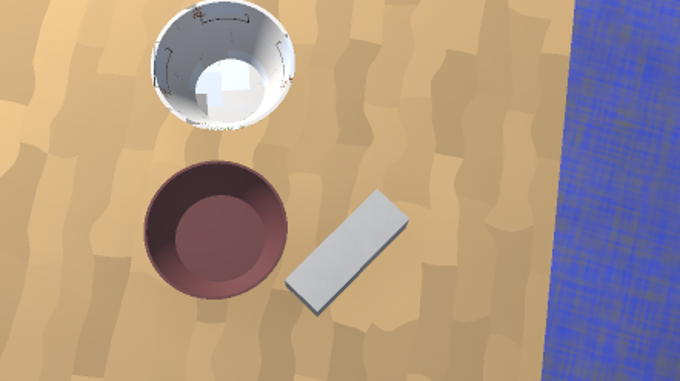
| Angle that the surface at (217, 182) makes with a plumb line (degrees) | 35 |
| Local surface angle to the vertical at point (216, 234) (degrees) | 90 |
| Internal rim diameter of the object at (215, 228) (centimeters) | 8.1 |
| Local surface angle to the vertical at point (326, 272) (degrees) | 90 |
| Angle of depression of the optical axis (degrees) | 73 |
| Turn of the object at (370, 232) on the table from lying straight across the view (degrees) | 46 |
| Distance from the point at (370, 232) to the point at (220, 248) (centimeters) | 9.2 |
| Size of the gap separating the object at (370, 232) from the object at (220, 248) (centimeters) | 1.0 |
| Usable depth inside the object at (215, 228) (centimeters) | 2.3 |
